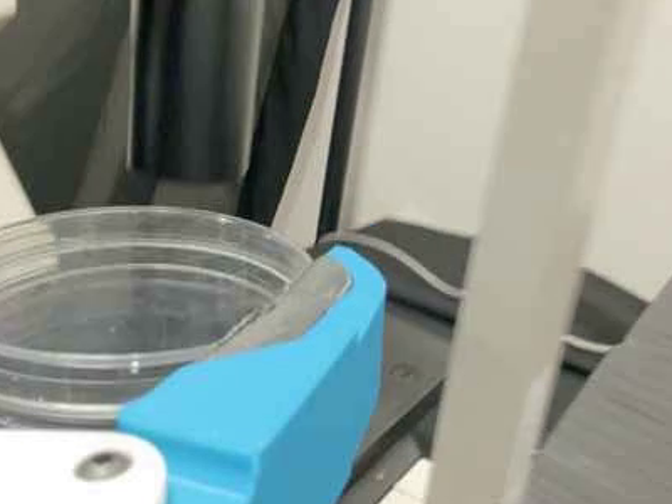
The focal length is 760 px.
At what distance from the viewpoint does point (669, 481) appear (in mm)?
332

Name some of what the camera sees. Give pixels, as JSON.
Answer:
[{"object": "petri dish", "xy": [59, 363]}]

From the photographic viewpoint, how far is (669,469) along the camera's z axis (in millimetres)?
340

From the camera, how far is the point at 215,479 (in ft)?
0.230

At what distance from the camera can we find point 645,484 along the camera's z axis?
0.326 meters
